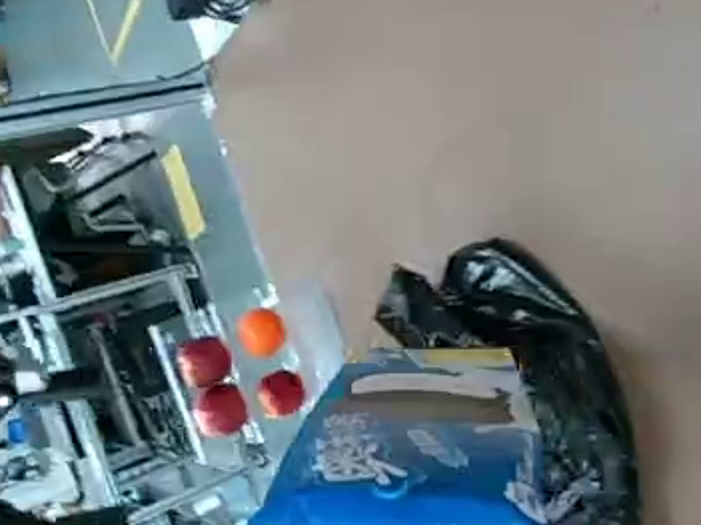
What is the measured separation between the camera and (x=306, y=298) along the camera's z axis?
4.152ft

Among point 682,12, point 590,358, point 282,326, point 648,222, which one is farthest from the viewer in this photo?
point 282,326

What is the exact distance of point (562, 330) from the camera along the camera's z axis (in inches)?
28.71

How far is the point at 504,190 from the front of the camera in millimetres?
788

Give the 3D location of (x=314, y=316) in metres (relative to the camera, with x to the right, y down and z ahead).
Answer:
(-0.054, 0.087, 1.256)

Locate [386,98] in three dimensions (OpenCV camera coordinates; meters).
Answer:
(0.045, -0.194, 0.928)

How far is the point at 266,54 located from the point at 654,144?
27.53 inches

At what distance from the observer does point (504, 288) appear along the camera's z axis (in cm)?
78.6

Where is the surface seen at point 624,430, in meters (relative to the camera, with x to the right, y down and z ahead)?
(0.259, 0.159, 0.701)

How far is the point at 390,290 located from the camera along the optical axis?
2.816ft

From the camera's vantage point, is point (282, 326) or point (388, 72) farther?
point (282, 326)

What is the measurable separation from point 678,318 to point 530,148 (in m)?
0.217

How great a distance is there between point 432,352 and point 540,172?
0.573 m

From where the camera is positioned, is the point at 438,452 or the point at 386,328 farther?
the point at 386,328

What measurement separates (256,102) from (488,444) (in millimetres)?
1144

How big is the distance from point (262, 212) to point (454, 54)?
61.2 centimetres

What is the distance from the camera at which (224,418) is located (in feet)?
3.908

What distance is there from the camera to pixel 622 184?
64.9cm

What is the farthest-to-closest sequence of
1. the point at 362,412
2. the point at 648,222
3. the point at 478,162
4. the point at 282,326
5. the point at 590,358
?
the point at 282,326 > the point at 478,162 > the point at 590,358 > the point at 648,222 > the point at 362,412

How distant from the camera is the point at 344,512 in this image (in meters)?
0.125

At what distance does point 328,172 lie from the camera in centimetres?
110.3

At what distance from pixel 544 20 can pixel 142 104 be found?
86.6cm
